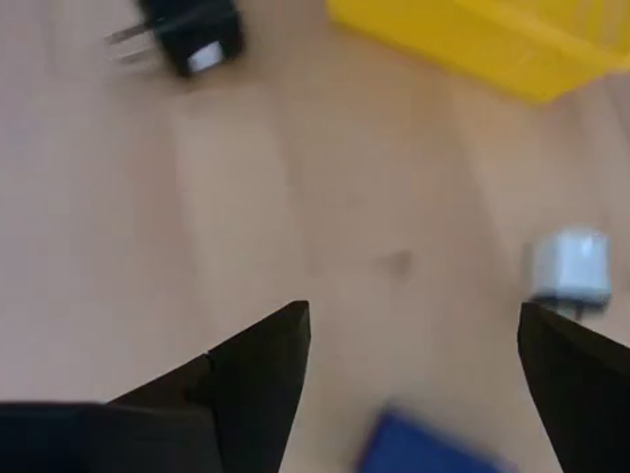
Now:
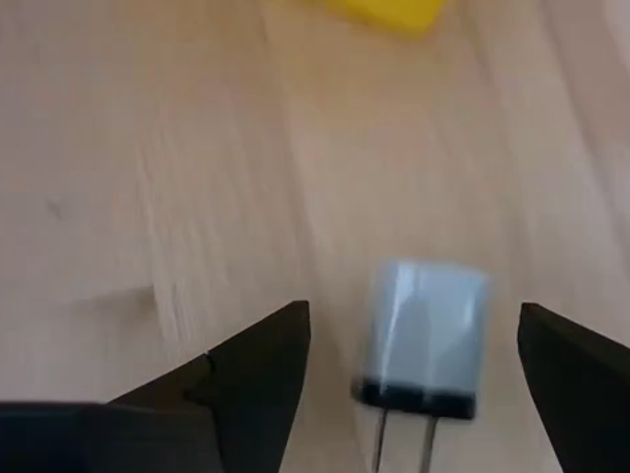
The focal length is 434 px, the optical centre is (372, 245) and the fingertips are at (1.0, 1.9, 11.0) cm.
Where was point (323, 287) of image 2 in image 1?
[504, 248]
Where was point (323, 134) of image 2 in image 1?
[491, 161]
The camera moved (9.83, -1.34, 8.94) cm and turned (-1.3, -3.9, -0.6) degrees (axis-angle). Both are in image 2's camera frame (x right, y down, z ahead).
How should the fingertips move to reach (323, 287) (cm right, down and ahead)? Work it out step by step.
In image 1: (504, 248)
Lens distortion: small
Without the rotation = (504, 248) rotated by (1.3, 3.9, 0.6) degrees = (537, 240)
Disparity in x = 537 - 323 = 214 px
Pixels from centre = 537 - 372 = 165 px
Depth = (focal length * move right - pixels from centre * move ahead) / disparity = (434 * 9.83 - 165 * 8.94) / 214 = (4266.22 - 1475.1) / 214 = 2791.12 / 214 = 13.0 cm
Right of the camera = (x - centre x) * depth / focal length = (323 - 372) * 13.0 / 434 = -1.5 cm
Down from the camera = (y - centre y) * depth / focal length = (287 - 245) * 13.0 / 434 = 1.3 cm
From the fingertips = (right, down, depth) - fingertips = (-1.5, 1.3, 13.0) - (1.0, 1.9, 11.0) = (-2.5, -0.6, 2.0) cm
Would closing now pinch that exact spot? no
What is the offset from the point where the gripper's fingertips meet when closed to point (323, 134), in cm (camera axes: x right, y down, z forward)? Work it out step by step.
In image 1: (491, 161)
Lens distortion: small
Without the rotation = (491, 161) rotated by (1.3, 3.9, 0.6) degrees = (525, 150)
Disparity in x = 525 - 323 = 202 px
Pixels from centre = 525 - 372 = 153 px
Depth = (focal length * move right - pixels from centre * move ahead) / disparity = (434 * 9.83 - 153 * 8.94) / 202 = (4266.22 - 1367.82) / 202 = 2898.4 / 202 = 14.3 cm
Right of the camera = (x - centre x) * depth / focal length = (323 - 372) * 14.3 / 434 = -1.6 cm
Down from the camera = (y - centre y) * depth / focal length = (134 - 245) * 14.3 / 434 = -3.7 cm
From the fingertips = (right, down, depth) - fingertips = (-1.6, -3.7, 14.3) - (1.0, 1.9, 11.0) = (-2.6, -5.6, 3.3) cm
Would closing now pinch that exact spot? no
